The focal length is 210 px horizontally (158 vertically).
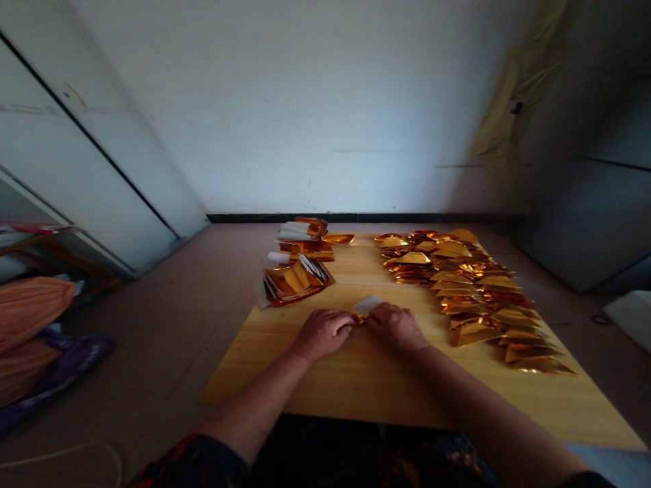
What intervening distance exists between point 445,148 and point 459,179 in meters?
0.306

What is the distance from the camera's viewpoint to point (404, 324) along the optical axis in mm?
357

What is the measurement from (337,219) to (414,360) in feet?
5.456

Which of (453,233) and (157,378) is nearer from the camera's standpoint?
(453,233)

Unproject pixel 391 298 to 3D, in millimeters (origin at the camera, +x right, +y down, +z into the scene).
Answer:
(150, 162, 474)

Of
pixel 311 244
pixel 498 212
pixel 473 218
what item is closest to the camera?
pixel 311 244

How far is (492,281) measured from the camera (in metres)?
0.474

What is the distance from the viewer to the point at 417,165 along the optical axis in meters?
1.444

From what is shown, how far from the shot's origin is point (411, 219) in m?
1.853

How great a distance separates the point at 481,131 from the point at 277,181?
138.2 centimetres

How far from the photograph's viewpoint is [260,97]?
1226 millimetres

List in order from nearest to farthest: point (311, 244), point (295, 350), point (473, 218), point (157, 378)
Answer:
point (295, 350)
point (311, 244)
point (157, 378)
point (473, 218)

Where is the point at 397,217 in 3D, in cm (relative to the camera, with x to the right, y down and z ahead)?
(63.3, -31.0, 183.0)

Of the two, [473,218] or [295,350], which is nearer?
[295,350]

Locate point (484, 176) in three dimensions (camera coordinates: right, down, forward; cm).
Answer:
(109.7, -62.3, 137.0)

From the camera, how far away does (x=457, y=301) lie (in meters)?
0.441

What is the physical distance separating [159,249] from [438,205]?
82.02 inches

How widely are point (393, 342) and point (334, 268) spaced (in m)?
0.293

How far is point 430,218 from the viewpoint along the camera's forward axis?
5.779 feet

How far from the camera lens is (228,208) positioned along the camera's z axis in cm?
176.8

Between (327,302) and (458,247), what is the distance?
16.08 inches

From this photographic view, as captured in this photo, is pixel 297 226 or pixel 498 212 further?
pixel 498 212

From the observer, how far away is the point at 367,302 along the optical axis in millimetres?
468
